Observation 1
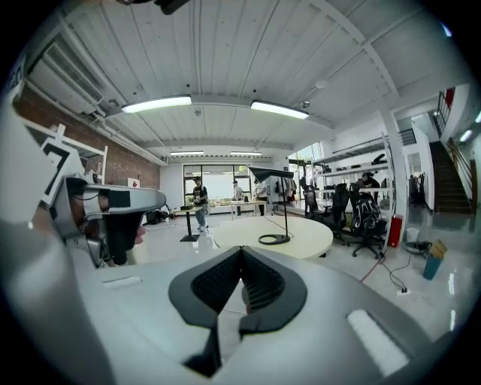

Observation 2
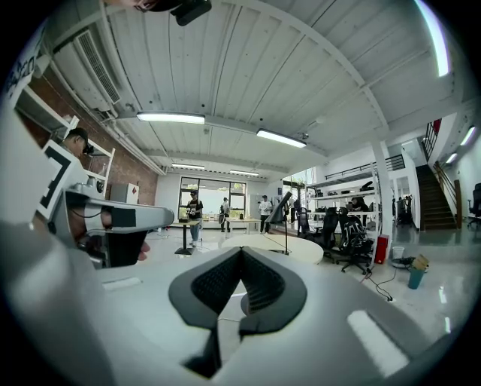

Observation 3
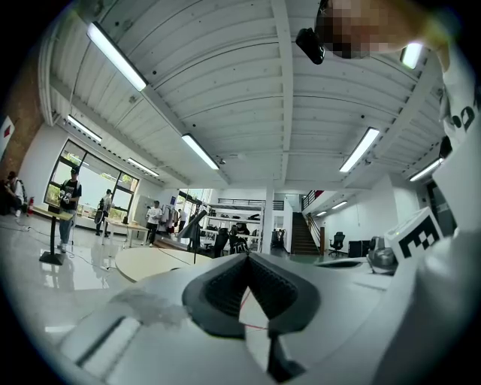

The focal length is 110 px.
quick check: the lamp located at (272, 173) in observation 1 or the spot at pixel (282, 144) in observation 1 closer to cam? the lamp located at (272, 173) in observation 1
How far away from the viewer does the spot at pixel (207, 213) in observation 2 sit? 14.5 feet
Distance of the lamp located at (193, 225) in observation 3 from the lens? 2.4 feet
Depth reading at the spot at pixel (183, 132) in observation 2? 7.2 feet
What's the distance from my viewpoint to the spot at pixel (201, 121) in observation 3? 5.2 feet
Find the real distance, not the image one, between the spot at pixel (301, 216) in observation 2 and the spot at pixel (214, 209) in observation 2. 10.8 feet
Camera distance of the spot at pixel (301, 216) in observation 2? 7.5 feet
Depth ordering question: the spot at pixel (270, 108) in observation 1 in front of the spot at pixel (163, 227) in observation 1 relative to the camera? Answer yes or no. yes
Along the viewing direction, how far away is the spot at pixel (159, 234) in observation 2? 9.8 feet
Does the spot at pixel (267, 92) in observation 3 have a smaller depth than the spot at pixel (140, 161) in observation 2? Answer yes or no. yes
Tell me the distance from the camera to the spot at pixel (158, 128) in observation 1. 7.1 feet
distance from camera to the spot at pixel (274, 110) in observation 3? 4.3 feet
